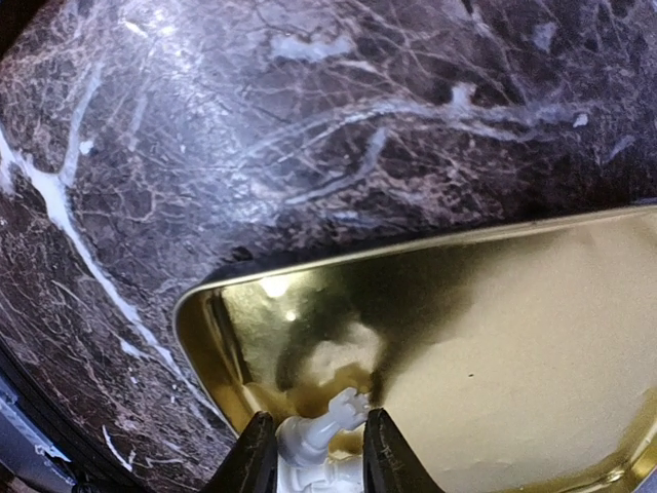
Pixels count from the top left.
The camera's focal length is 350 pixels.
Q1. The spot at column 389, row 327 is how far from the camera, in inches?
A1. About 3.3 inches

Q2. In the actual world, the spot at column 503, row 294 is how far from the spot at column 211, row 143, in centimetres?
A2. About 7.5 centimetres

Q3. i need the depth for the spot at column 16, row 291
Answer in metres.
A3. About 0.108 metres

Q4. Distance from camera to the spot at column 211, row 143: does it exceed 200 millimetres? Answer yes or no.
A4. No

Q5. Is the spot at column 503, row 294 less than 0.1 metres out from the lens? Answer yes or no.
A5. Yes

